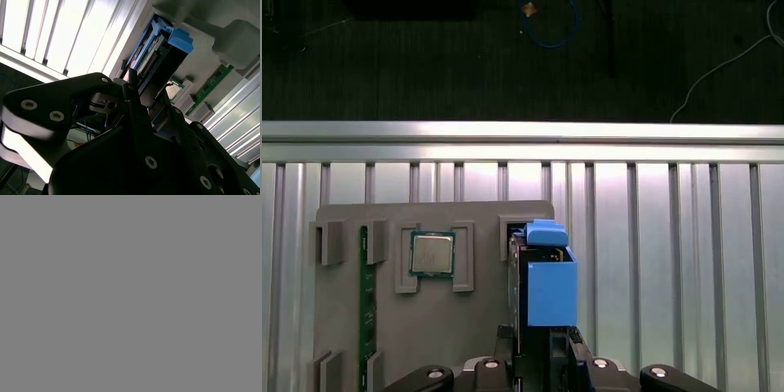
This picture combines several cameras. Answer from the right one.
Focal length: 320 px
[INFO] the memory stick @ (363,294) to the surface at (479,99) dist: 37 in.
[INFO] Distance (the surface at (295,300), the processor chip @ (431,254)): 5 in.
[INFO] viewer distance to the memory stick @ (363,294): 10 in.
[INFO] the processor chip @ (431,254) depth: 10 in.
